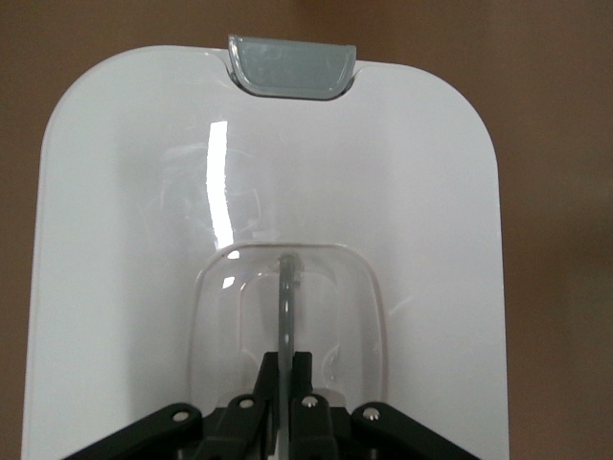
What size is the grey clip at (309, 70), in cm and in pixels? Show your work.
Physical size ≈ 6.2 cm
Opposite edges: (231, 64), (352, 74)
Apparent size = sqrt((352 - 231)^2 + (74 - 64)^2) = 121 px
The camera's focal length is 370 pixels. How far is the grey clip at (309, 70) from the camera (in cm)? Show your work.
Distance = focal length * physical size / apparent size = 370 * 6.2 / 121 = 19.0 cm
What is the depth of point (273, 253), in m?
0.190
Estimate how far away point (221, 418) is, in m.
0.110
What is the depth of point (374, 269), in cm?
19.3
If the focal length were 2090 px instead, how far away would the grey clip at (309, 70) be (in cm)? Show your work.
Distance = focal length * physical size / apparent size = 2090 * 6.2 / 121 = 107.1 cm
